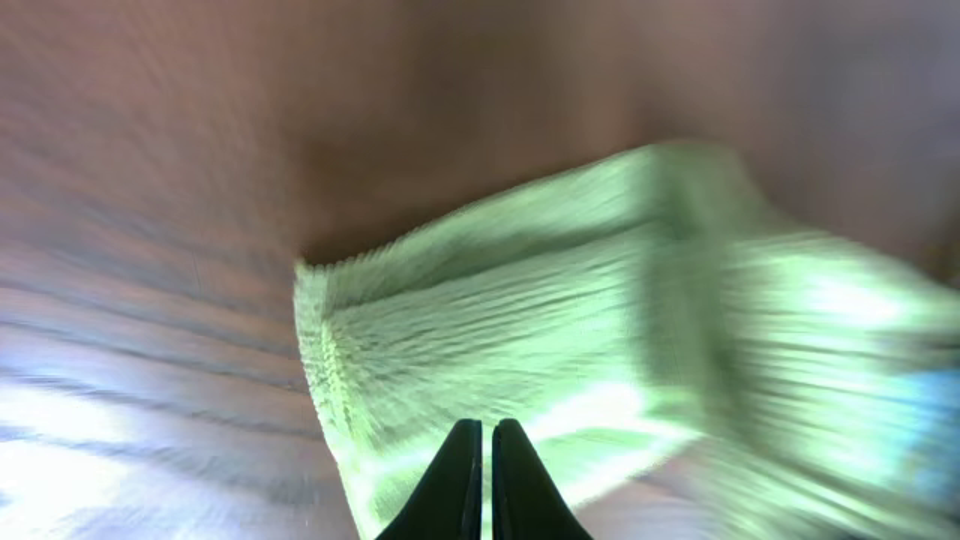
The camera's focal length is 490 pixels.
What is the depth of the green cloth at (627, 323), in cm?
20.3
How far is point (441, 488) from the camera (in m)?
0.065
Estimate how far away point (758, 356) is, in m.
0.233
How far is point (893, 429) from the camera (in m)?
0.277
